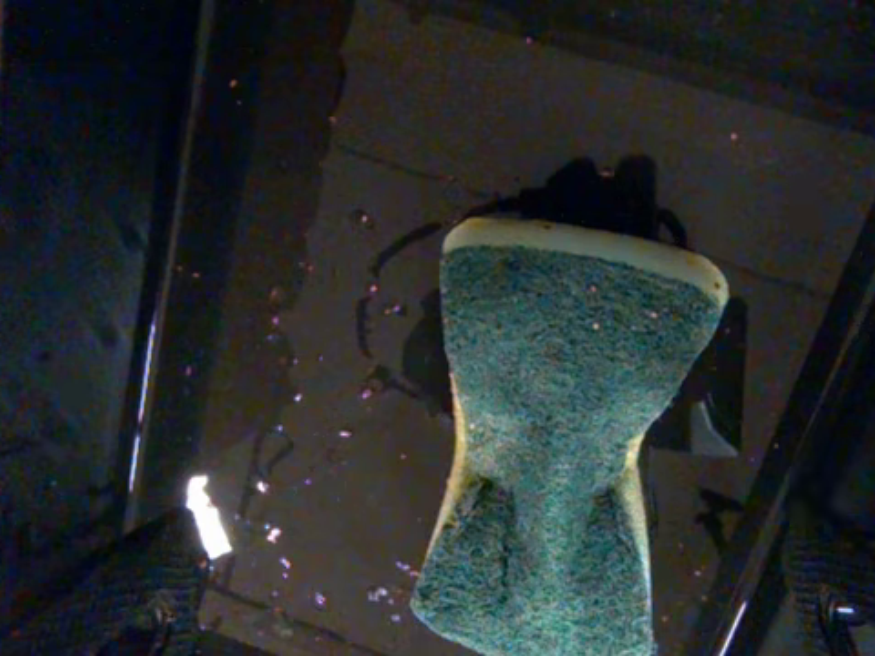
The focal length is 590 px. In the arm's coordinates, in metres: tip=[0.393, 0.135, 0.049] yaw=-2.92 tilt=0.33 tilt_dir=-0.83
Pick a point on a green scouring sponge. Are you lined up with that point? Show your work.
Green scouring sponge: at (564, 420)
Spot straight below the gripper: (516, 468)
Gap right in the image ≈ 0.009 m
Gap up in the image ≈ 0.011 m
Image right, in the arm's axes = (cos(yaw), sin(yaw)) = (cos(-2.92), sin(-2.92)) = (-0.976, -0.220)
Image up, in the arm's axes = (-sin(yaw), cos(yaw)) = (0.220, -0.976)
Move = gap right · image right + gap up · image up = 0.009 · (-0.976, -0.220) + 0.011 · (0.220, -0.976) = (-0.006, -0.013) m
New position = tip + move = (0.393, 0.135) + (-0.006, -0.013) = (0.387, 0.122) m
Length of the move = √((-0.006)² + (-0.013)²) = 0.014 m
Lined up (within 0.02 m)? 0.014 < 0.02, so yes
